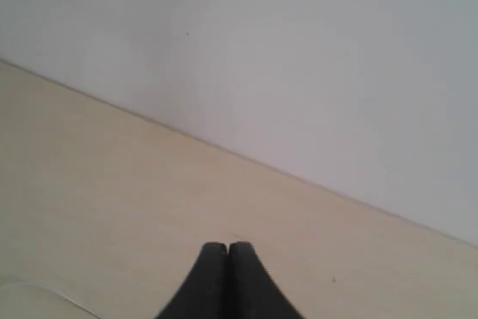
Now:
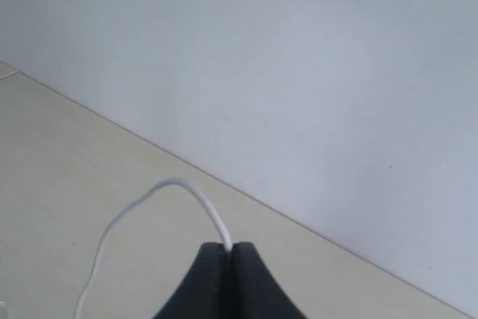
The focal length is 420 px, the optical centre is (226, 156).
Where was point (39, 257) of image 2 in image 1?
out of view
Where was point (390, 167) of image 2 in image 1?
[181, 28]
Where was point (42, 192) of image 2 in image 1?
out of view
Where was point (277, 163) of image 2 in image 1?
[80, 40]
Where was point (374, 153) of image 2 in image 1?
[165, 14]
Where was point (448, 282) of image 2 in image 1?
[243, 137]
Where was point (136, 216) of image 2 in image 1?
out of view
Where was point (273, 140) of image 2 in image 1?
[71, 13]
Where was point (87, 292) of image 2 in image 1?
out of view
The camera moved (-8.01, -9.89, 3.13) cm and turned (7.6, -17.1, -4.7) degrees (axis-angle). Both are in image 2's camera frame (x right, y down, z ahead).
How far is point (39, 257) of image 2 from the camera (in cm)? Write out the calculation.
Match in image 1: out of view, so can't triangulate
Depth ≈ 56.9 cm
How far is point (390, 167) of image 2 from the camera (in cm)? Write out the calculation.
Match in image 1: (181, 28)
Lens distortion: small
Corrected for the turn = (181, 28) rotated by (-7.6, 17.1, 4.7) degrees = (315, 88)
Shift in y = 88 − 167 = -79 px
Pixels from centre = 88 − 156 = -68 px
Depth = (focal length × move down − pixels from centre × move ahead) ÷ shift = (420 × (-9.89) − (-68) × 3.13) ÷ (-79) = (-4153.8 − (-212.84)) ÷ (-79) = -3940.96 ÷ (-79) = 49.9 cm
